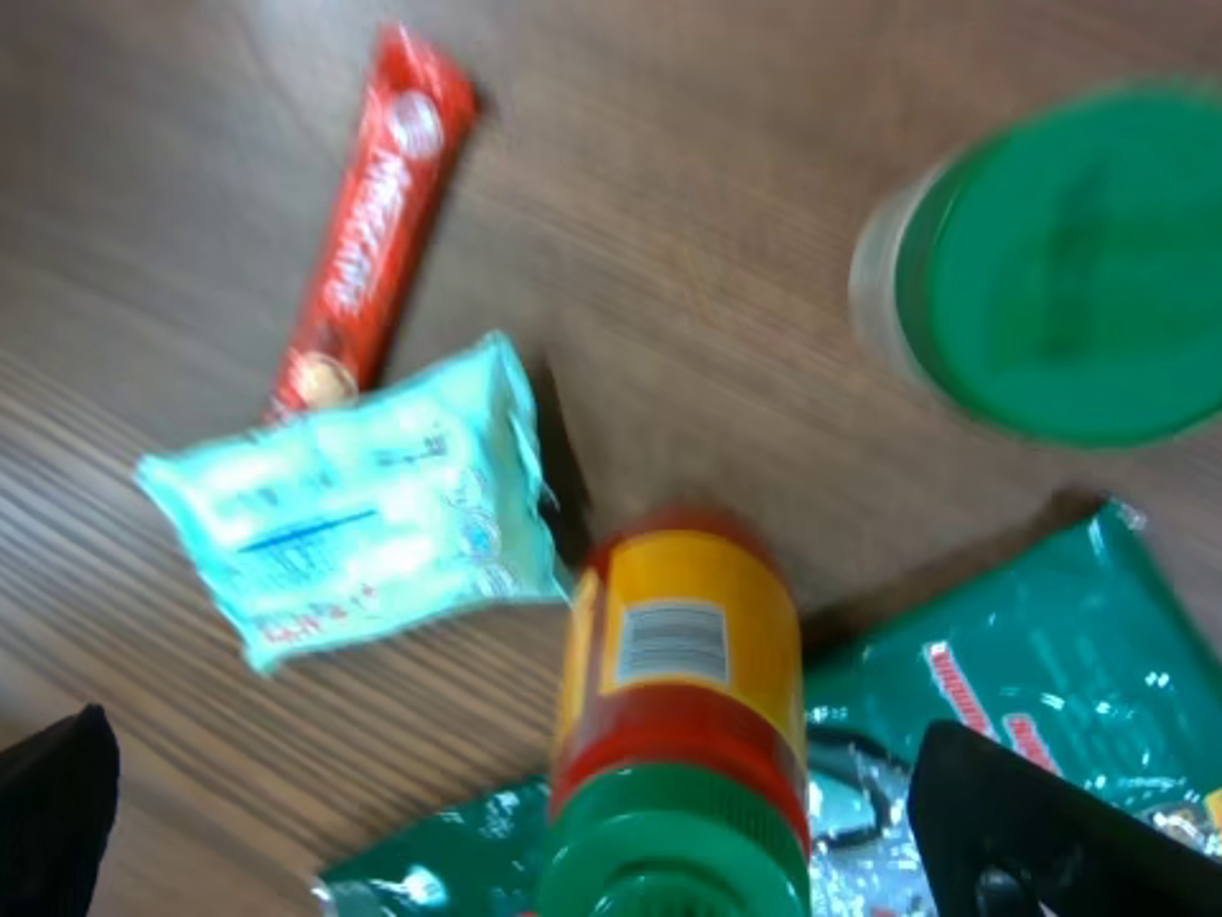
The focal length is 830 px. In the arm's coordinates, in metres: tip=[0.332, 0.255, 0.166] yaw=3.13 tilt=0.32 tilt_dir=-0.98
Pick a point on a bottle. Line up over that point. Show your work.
Bottle: pixel (678, 773)
Spot straight below the gripper: (616, 476)
Gap right in the image ≈ 0.020 m
Gap up in the image ≈ -0.019 m
Image right, in the arm's axes = (cos(yaw), sin(yaw)) = (cos(3.13), sin(3.13)) = (-1.000, 0.012)
Image up, in the arm's axes = (-sin(yaw), cos(yaw)) = (-0.012, -1.000)
Move = gap right × image right + gap up × image up = 0.020 × (-1.000, 0.012) + (-0.019) × (-0.012, -1.000) = (-0.020, 0.019) m
New position = tip + move = (0.332, 0.255) + (-0.020, 0.019) = (0.312, 0.274) m
Length of the move = √((-0.020)² + 0.019²) = 0.028 m
Lined up before the move (within 0.02 m)? 0.028 ≥ 0.02, so no
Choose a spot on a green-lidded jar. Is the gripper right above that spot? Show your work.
Green-lidded jar: pixel (1085, 271)
Spot straight below the gripper: (616, 476)
Gap right in the image ≈ 0.091 m
Gap up in the image ≈ 0.059 m
Image right, in the arm's axes = (cos(yaw), sin(yaw)) = (cos(3.13), sin(3.13)) = (-1.000, 0.012)
Image up, in the arm's axes = (-sin(yaw), cos(yaw)) = (-0.012, -1.000)
Move = gap right × image right + gap up × image up = 0.091 × (-1.000, 0.012) + 0.059 × (-0.012, -1.000) = (-0.092, -0.058) m
New position = tip + move = (0.332, 0.255) + (-0.092, -0.058) = (0.240, 0.197) m
Length of the move = √((-0.092)² + (-0.058)²) = 0.109 m
Lined up (within 0.02 m)? 0.109 ≥ 0.02, so no
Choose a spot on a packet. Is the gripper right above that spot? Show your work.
Packet: pixel (355, 513)
Spot straight below the gripper: (616, 476)
Gap right in the image ≈ -0.076 m
Gap up in the image ≈ -0.008 m
Image right, in the arm's axes = (cos(yaw), sin(yaw)) = (cos(3.13), sin(3.13)) = (-1.000, 0.012)
Image up, in the arm's axes = (-sin(yaw), cos(yaw)) = (-0.012, -1.000)
Move = gap right × image right + gap up × image up = -0.076 × (-1.000, 0.012) + (-0.008) × (-0.012, -1.000) = (0.076, 0.007) m
New position = tip + move = (0.332, 0.255) + (0.076, 0.007) = (0.408, 0.262) m
Length of the move = √(0.076² + 0.007²) = 0.076 m
Lined up (within 0.02 m)? 0.076 ≥ 0.02, so no
